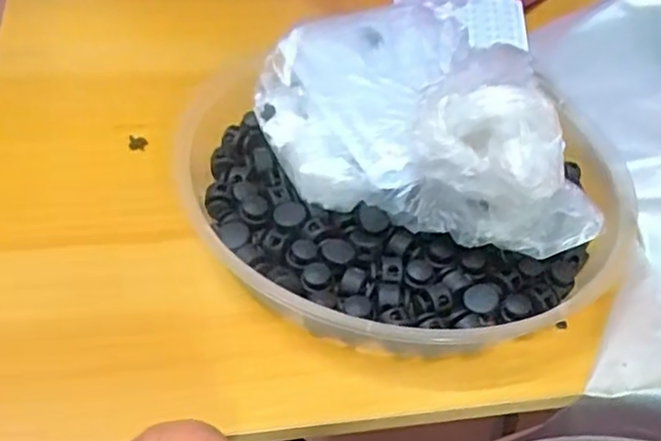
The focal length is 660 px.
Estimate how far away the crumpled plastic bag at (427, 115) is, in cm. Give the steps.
Opposite edges: (255, 112), (594, 207)
Physical size: about 17.8 cm
Apparent size = sqrt((594 - 255)^2 + (207 - 112)^2) = 352 px
Depth = focal length * physical size / apparent size = 660 * 17.8 / 352 = 33.4 cm
